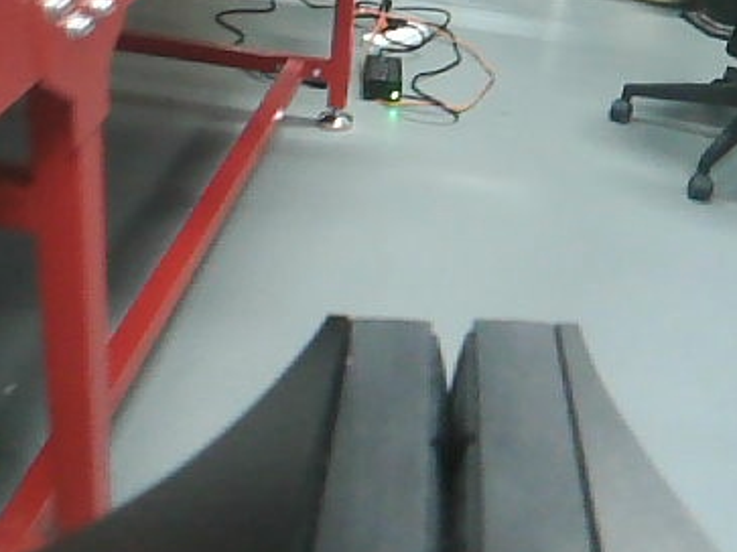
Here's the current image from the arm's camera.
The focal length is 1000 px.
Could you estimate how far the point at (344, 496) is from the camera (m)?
0.088 metres.
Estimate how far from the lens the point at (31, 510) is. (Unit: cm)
106.6 centimetres.
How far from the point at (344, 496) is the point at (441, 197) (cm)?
194.3 centimetres.
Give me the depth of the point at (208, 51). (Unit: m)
2.148 metres.
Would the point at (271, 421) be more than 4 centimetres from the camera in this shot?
Yes.
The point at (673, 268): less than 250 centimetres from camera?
Yes.
